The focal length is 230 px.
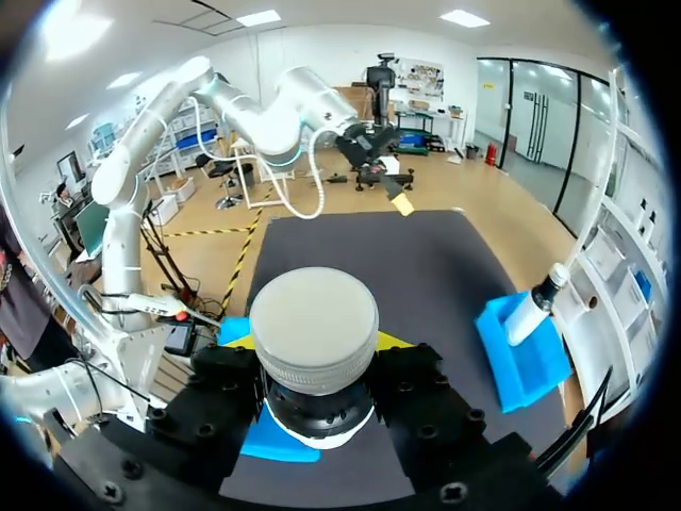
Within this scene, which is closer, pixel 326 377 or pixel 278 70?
pixel 326 377

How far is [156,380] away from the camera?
14.91 inches

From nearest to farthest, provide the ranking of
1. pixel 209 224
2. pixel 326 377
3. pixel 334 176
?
pixel 326 377 → pixel 209 224 → pixel 334 176

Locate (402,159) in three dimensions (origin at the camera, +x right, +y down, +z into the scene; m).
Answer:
(1.185, -1.435, 3.250)

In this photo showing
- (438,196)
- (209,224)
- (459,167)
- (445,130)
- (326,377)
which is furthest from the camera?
(445,130)

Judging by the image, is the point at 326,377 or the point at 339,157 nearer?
the point at 326,377

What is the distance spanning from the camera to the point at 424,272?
51.7cm

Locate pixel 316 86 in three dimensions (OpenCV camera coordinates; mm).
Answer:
(-23, -318, 357)

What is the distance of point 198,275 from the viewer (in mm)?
1567

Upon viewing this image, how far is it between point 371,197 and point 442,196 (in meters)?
0.85

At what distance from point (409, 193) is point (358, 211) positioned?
2.387 ft

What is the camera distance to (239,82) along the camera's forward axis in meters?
2.99

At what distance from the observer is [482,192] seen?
2.41 metres

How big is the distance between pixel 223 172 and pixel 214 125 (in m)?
1.93

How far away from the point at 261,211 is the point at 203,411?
7.533ft

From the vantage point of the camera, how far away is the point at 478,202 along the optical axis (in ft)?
7.28

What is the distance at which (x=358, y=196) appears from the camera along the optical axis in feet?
7.86

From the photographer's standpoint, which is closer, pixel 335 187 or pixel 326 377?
pixel 326 377

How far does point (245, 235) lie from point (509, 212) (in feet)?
9.71

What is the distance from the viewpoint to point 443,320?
41.0 centimetres

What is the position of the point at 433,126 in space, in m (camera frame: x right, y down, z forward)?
(2.082, -2.435, 3.618)

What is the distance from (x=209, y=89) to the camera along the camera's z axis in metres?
0.43

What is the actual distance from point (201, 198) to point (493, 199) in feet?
12.44
